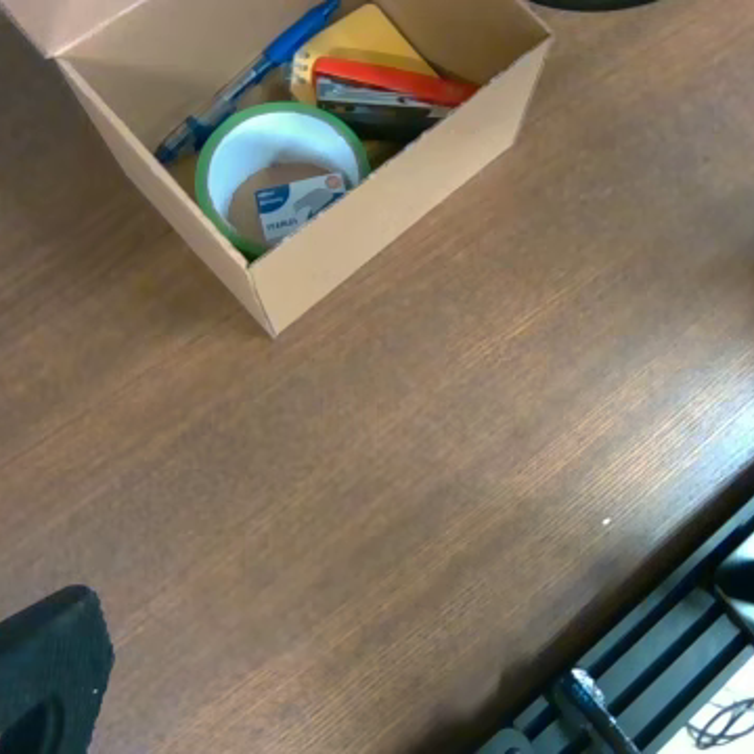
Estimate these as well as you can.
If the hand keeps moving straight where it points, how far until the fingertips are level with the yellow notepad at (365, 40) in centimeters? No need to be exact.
39 centimetres
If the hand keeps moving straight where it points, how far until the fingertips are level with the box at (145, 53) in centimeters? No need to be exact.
30 centimetres
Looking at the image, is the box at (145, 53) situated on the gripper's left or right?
left
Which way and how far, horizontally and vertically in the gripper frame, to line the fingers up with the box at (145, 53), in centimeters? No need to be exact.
left: 15 centimetres, then up: 7 centimetres
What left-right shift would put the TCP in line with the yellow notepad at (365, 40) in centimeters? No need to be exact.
left: 5 centimetres
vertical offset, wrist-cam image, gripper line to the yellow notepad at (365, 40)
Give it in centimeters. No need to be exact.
up: 8 centimetres
